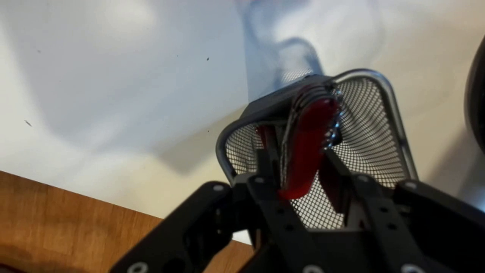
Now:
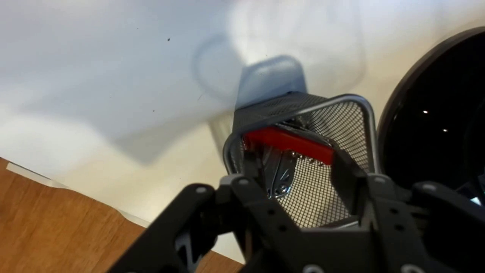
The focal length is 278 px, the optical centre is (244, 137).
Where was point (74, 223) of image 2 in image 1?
hidden
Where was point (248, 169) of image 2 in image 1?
on the gripper
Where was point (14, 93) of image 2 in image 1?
[88, 141]
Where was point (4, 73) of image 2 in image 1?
[77, 125]
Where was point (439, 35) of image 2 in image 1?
out of view
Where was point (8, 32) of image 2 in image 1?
[72, 89]
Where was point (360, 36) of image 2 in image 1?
out of view
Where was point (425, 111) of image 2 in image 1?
out of view
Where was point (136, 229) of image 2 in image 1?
hidden
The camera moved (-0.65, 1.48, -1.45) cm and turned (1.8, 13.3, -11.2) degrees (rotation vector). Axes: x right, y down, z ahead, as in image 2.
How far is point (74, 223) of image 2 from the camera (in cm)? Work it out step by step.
Match in image 1: hidden, so can't triangulate
Depth ≈ 114.8 cm
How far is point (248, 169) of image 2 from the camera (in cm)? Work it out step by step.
Match in image 1: it moves with the camera, so can't triangulate
Depth ≈ 14.0 cm
